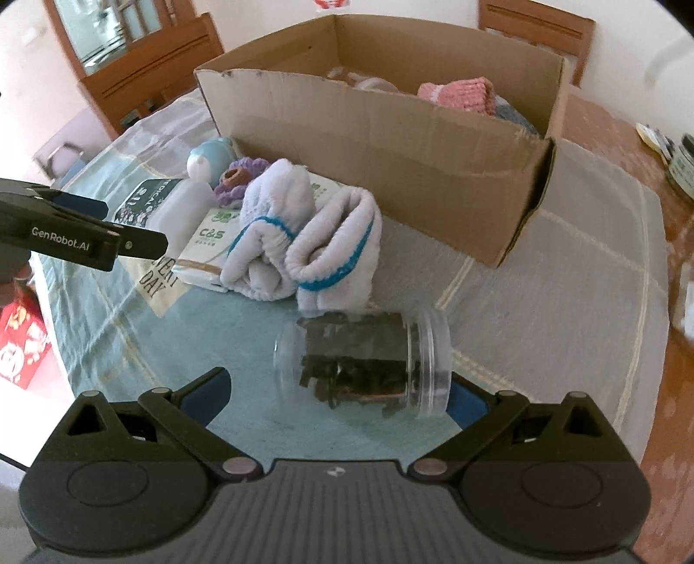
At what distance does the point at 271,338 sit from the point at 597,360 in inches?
8.30

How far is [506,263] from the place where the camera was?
0.652 feet

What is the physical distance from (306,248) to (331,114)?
0.09m

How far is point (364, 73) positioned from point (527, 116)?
0.698 ft

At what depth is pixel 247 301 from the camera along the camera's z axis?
0.21 m

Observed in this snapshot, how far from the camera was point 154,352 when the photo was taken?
0.20m

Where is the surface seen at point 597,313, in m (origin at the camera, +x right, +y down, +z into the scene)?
(0.180, 0.012, 0.168)

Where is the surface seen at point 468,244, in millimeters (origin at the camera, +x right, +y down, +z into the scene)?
(87, -34, 197)

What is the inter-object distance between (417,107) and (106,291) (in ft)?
0.92

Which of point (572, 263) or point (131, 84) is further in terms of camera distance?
point (131, 84)

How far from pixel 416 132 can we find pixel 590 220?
0.618ft

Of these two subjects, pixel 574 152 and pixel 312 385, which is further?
pixel 574 152

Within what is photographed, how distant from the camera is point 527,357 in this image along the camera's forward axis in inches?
6.47

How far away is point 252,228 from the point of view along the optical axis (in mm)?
162

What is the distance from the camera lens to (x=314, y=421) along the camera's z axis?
165 mm

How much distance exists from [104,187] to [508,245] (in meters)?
0.45

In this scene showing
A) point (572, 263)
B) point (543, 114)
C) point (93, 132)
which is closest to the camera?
point (572, 263)

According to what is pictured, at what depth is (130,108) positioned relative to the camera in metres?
0.57

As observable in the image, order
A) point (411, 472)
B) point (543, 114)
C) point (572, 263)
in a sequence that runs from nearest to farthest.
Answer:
point (411, 472), point (572, 263), point (543, 114)

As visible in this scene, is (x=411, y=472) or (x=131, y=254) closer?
(x=411, y=472)

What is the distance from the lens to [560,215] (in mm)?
216

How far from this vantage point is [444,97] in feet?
0.78

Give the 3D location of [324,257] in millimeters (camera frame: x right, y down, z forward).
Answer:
(-5, -18, 149)
